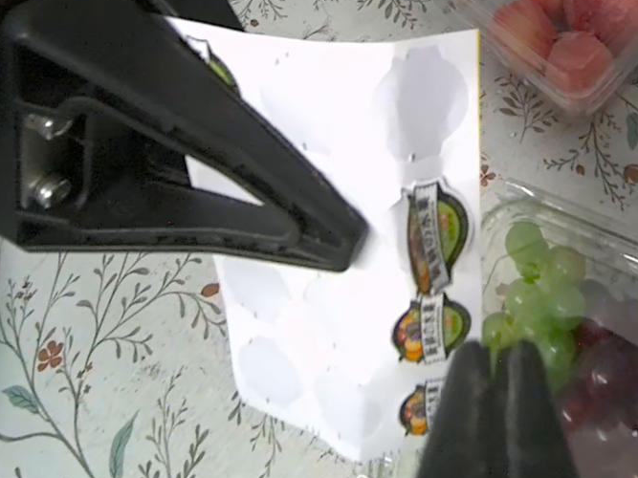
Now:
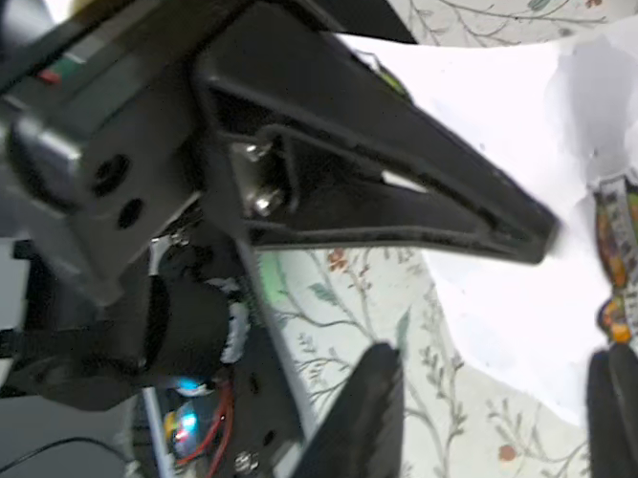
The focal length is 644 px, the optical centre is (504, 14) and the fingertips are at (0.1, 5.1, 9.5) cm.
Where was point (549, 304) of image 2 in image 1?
[344, 323]
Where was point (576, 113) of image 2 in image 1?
[400, 116]
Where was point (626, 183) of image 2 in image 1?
[437, 190]
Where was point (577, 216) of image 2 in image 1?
[388, 220]
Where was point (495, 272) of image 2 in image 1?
[293, 288]
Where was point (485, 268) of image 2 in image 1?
[285, 280]
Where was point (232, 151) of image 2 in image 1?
[25, 124]
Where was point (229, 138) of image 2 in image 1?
[25, 107]
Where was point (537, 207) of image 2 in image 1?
[350, 211]
